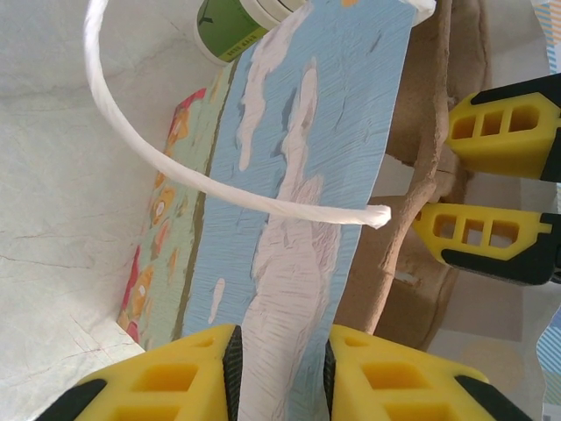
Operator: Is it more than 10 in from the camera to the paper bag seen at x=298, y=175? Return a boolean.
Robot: False
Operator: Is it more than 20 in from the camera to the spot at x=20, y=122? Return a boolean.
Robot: False
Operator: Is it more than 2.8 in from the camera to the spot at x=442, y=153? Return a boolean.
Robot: True
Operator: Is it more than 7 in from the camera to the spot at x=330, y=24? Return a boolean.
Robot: False
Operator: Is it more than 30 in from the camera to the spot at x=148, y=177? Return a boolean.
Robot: False
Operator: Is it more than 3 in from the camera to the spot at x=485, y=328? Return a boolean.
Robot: True
